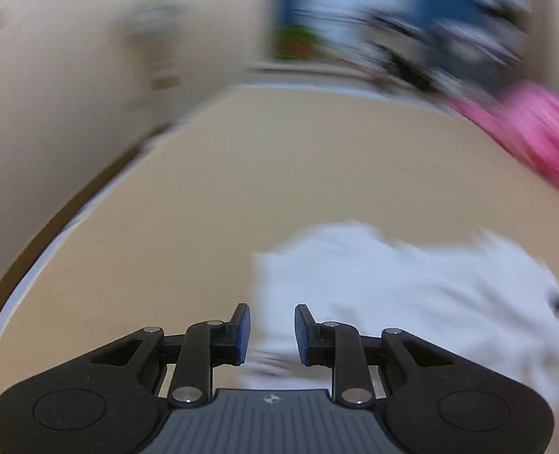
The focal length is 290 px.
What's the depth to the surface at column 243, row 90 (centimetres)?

124.6 cm

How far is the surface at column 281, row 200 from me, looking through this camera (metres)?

0.521 m

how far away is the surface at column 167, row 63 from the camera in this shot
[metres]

1.660 m

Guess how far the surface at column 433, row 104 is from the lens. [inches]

67.2 in

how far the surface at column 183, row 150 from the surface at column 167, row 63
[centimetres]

144.0 cm

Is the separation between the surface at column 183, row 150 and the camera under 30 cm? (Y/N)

N

